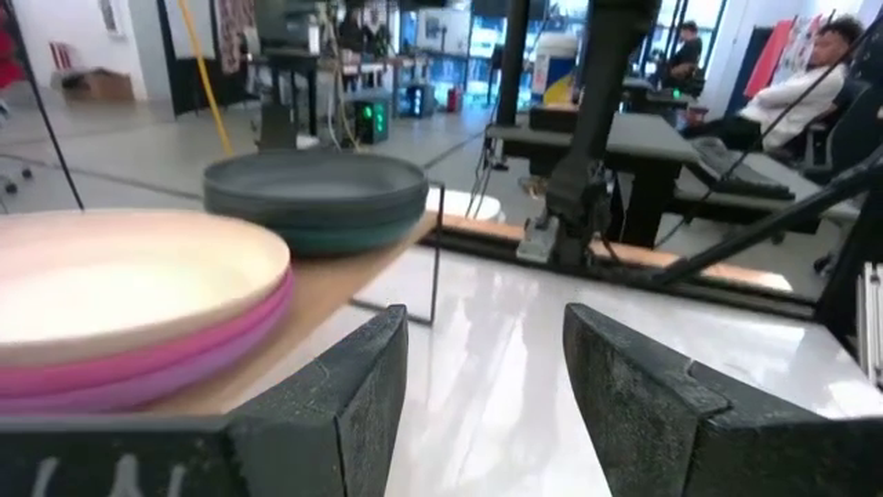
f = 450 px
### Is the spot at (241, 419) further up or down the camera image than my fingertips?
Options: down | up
down

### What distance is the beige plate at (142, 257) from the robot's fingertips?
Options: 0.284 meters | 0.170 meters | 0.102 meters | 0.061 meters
0.284 meters

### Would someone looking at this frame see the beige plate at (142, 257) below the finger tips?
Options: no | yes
no

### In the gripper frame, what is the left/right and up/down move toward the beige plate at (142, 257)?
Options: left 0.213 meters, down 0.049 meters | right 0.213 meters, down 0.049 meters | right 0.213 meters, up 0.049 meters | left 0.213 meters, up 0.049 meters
left 0.213 meters, down 0.049 meters

